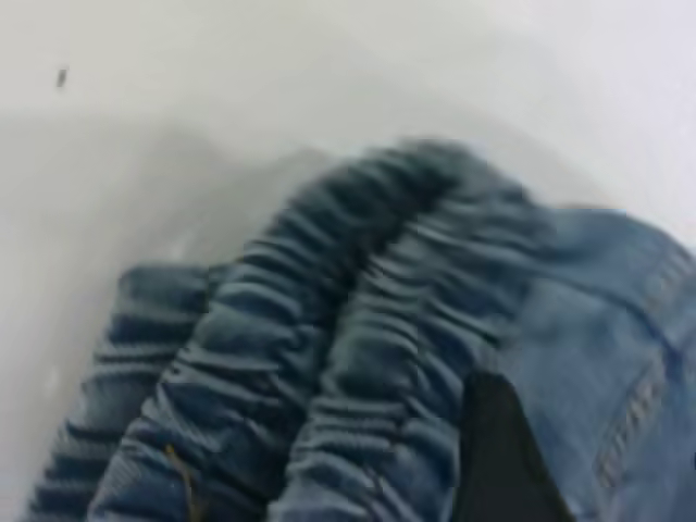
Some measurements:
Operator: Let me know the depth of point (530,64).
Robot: about 0.197m
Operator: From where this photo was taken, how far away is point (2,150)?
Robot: about 0.133m
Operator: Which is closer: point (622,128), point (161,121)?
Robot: point (161,121)
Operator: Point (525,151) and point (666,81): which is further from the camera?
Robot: point (666,81)
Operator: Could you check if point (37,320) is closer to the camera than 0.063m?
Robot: no
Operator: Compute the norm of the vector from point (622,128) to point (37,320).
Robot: about 0.175m
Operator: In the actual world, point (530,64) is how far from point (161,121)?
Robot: about 0.109m
